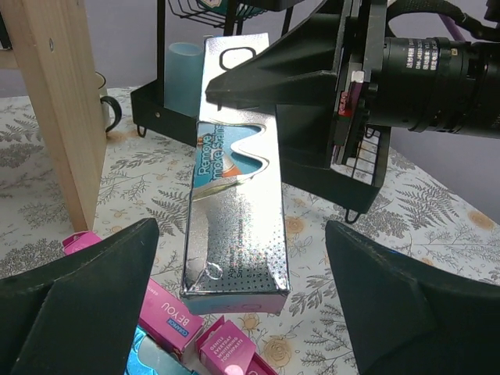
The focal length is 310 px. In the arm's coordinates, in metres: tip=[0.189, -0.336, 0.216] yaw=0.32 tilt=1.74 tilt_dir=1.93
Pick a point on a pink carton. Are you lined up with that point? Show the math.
Pink carton: pixel (167, 320)
Going straight down, the gripper lands at: (241, 227)
Gap right in the picture: about -0.036 m
Gap up in the picture: about 0.028 m, ignoring height (the point only appears below the landing spot because of the viewpoint)
Picture right, in the arm's axes = (cos(yaw), sin(yaw)) = (cos(0.32), sin(0.32)) = (0.949, 0.315)
Picture up, in the arm's axes = (-sin(yaw), cos(yaw)) = (-0.315, 0.949)
Move = gap right * picture right + gap up * picture up = -0.036 * (0.949, 0.315) + 0.028 * (-0.315, 0.949) = (-0.043, 0.015) m
Goal = tip + move = (0.189, -0.336) + (-0.043, 0.015) = (0.146, -0.321) m
Length of the move = sqrt((-0.043)^2 + 0.015^2) = 0.046 m
Lined up (within 0.02 m)? 0.046 >= 0.02, so no
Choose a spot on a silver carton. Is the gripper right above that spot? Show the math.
Silver carton: pixel (235, 273)
Going straight down, the gripper lands at: (241, 227)
Gap right in the picture: about -0.002 m
Gap up in the picture: about -0.027 m
Picture right, in the arm's axes = (cos(yaw), sin(yaw)) = (cos(0.32), sin(0.32)) = (0.949, 0.315)
Picture up, in the arm's axes = (-sin(yaw), cos(yaw)) = (-0.315, 0.949)
Move = gap right * picture right + gap up * picture up = -0.002 * (0.949, 0.315) + (-0.027) * (-0.315, 0.949) = (0.007, -0.026) m
Goal = tip + move = (0.189, -0.336) + (0.007, -0.026) = (0.196, -0.362) m
Length of the move = sqrt(0.007^2 + (-0.026)^2) = 0.027 m
Lined up (within 0.02 m)? 0.027 >= 0.02, so no
